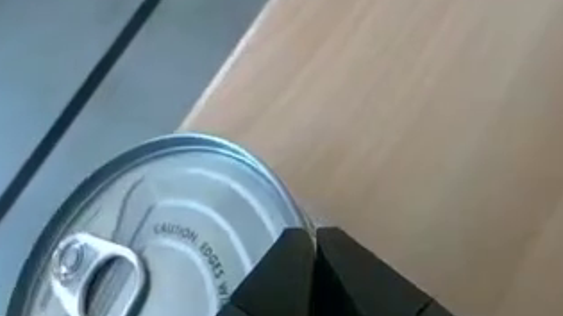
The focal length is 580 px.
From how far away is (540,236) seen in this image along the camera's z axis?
13.0 cm

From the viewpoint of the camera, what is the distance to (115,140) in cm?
150.7

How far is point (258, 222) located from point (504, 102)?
0.233 feet

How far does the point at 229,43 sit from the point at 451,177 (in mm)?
1373

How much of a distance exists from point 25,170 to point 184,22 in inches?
24.35

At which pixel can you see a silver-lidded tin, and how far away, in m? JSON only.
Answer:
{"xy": [134, 284], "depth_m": 0.132}

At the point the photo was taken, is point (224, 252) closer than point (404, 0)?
Yes

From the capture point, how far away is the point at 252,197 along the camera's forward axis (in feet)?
0.425

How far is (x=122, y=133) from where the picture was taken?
1.506 metres

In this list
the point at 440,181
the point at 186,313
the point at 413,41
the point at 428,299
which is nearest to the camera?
the point at 428,299

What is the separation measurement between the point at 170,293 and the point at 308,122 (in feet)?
0.220

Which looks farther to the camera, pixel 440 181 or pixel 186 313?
pixel 440 181

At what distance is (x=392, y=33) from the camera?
17.2 cm

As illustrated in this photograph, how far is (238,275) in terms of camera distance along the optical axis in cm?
12.3

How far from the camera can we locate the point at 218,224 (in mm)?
130

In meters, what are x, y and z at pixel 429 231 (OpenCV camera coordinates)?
(0.036, 0.018, 0.141)

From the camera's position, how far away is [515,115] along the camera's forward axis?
14.5cm

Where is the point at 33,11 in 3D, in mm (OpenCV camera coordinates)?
(-862, -508, 1973)
